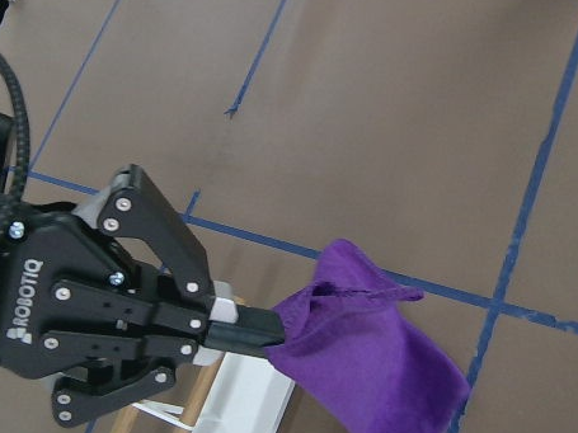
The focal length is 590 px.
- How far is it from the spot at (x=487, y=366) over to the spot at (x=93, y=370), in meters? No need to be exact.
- 0.35 meters
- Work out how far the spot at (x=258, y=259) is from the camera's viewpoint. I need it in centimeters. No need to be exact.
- 67 centimeters
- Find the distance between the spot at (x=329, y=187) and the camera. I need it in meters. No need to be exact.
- 0.66 meters
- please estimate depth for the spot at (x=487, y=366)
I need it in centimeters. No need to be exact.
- 50 centimeters
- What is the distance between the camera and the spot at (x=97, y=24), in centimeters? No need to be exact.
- 108 centimeters
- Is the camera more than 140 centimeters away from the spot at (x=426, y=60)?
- no
